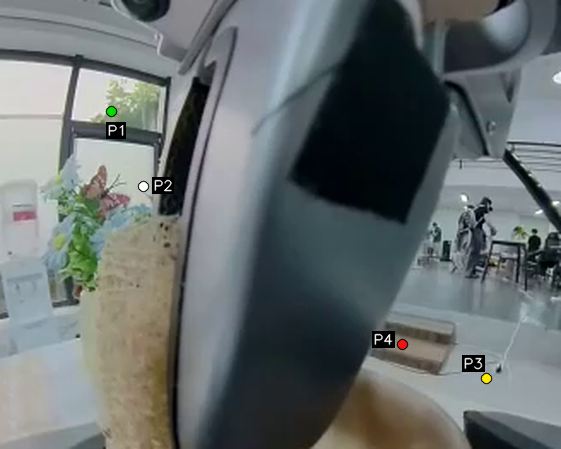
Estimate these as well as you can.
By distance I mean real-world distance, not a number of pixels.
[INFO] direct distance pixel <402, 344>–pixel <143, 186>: 2.7 m
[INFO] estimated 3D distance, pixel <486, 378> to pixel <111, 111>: 3.7 m
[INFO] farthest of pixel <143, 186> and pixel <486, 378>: pixel <143, 186>
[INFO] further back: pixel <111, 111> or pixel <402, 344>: pixel <111, 111>
